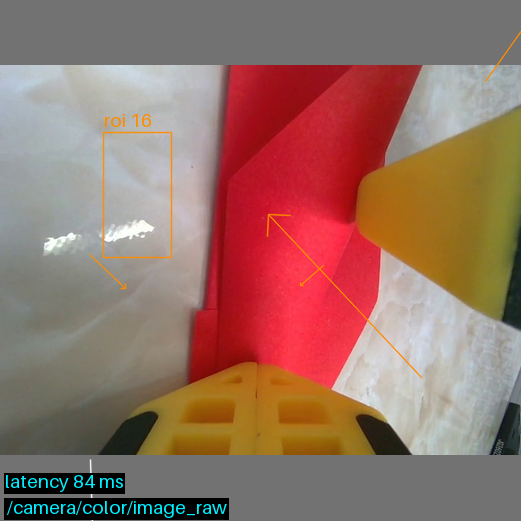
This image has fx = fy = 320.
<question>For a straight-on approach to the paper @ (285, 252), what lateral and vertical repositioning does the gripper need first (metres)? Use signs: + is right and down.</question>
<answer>+0.01, -0.03</answer>
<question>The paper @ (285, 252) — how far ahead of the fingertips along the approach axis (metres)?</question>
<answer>0.02</answer>
